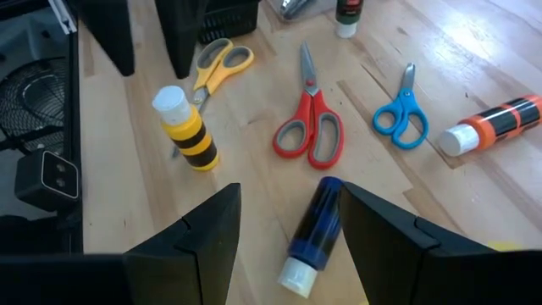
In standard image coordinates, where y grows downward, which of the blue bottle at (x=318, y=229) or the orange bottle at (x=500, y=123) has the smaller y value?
the orange bottle

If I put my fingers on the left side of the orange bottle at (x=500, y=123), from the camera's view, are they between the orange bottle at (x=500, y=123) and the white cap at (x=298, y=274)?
yes

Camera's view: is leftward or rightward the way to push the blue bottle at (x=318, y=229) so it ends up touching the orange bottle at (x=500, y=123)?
rightward

